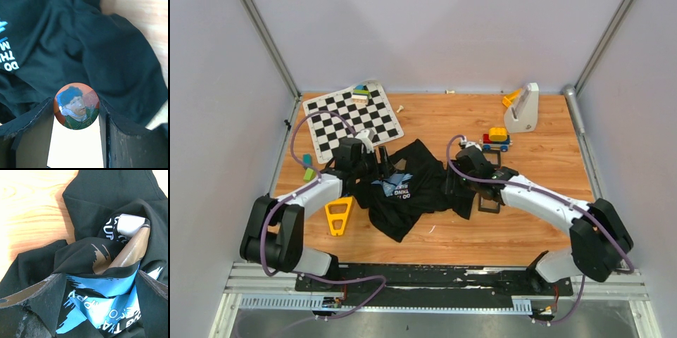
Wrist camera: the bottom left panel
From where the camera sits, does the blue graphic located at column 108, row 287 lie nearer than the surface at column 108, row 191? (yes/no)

yes

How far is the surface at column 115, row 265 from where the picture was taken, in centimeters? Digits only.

14.8

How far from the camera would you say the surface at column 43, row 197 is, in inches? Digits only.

7.3

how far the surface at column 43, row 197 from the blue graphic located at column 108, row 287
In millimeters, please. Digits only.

129

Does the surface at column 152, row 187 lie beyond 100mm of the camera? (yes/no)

yes

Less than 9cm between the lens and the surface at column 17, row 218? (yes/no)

no

